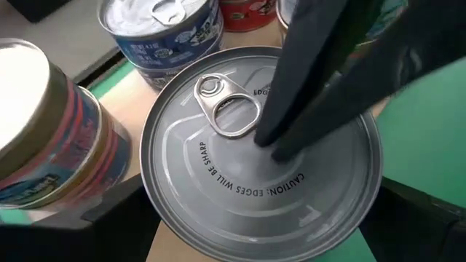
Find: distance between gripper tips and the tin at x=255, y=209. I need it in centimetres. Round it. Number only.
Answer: 4
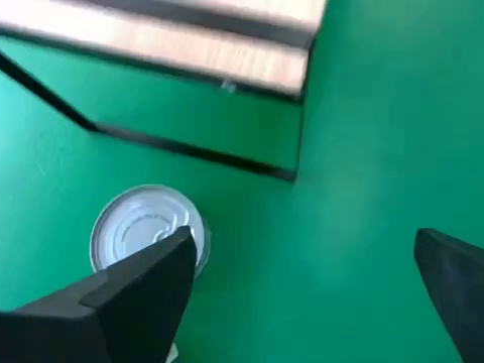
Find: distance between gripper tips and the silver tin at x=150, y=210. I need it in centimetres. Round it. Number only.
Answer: 18
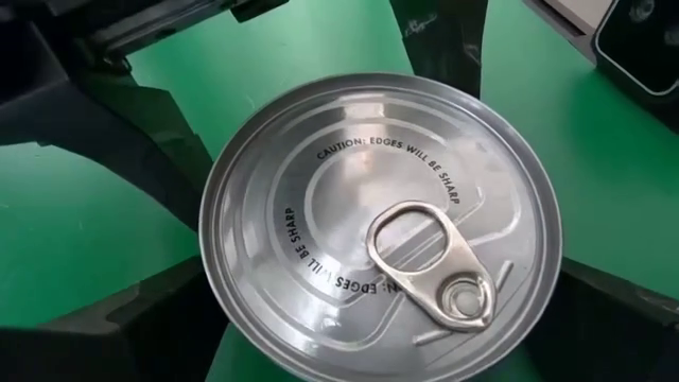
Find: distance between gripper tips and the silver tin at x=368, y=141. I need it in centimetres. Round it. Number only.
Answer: 4
